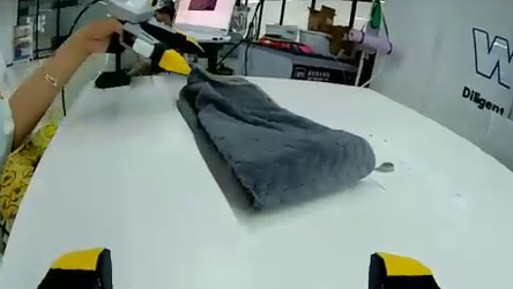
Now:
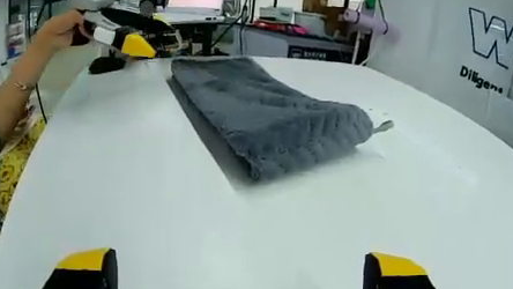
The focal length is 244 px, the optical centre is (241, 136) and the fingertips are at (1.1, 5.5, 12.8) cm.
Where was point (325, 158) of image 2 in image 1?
[327, 189]
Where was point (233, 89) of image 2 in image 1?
[243, 116]
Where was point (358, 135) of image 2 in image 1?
[360, 167]
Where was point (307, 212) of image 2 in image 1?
[308, 242]
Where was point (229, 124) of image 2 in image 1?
[237, 152]
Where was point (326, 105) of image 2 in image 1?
[330, 134]
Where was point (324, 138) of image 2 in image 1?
[327, 170]
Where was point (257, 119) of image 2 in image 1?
[264, 149]
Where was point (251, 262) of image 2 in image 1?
out of view
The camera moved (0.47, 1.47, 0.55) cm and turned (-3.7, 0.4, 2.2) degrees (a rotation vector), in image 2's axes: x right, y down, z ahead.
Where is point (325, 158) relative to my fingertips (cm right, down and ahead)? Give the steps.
In image 1: (327, 189)
Lens distortion: too large to triangulate
Depth by eye ≈ 26.2 cm
Right of the camera ≈ 9.4 cm
Down from the camera ≈ 2.5 cm
From the fingertips = (right, down, depth) - fingertips = (9.4, 2.5, 26.2) - (1.1, 5.5, 12.8) = (8.3, -3.0, 13.4) cm
Would the fingertips close on that exact spot? no
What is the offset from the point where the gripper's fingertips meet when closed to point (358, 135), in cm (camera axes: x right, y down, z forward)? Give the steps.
In image 1: (360, 167)
Lens distortion: too large to triangulate
Depth by eye ≈ 27.1 cm
Right of the camera ≈ 14.2 cm
Down from the camera ≈ -0.1 cm
From the fingertips = (right, down, depth) - fingertips = (14.2, -0.1, 27.1) - (1.1, 5.5, 12.8) = (13.1, -5.6, 14.3) cm
Would the fingertips close on that exact spot? no
